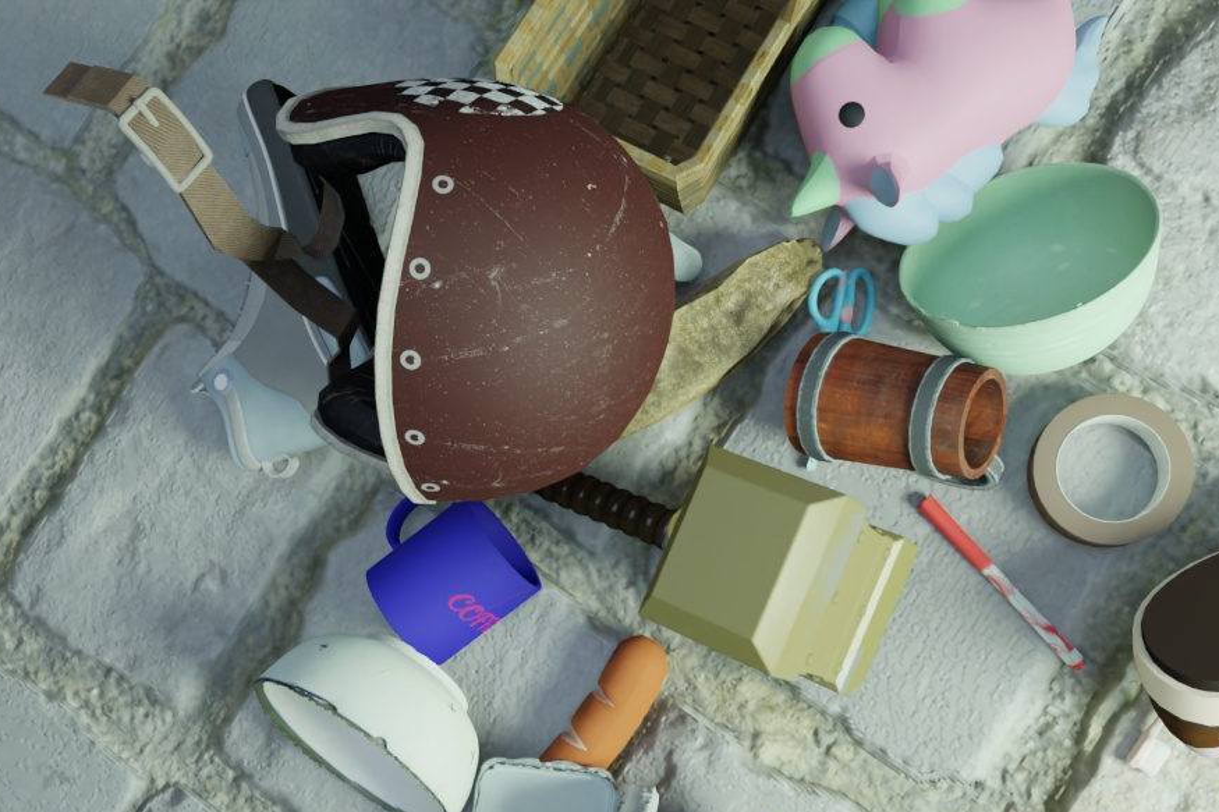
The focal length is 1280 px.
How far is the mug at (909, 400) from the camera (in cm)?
78.6
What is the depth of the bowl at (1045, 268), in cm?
77.6
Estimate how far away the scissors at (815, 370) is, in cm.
83.0
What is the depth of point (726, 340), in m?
0.811
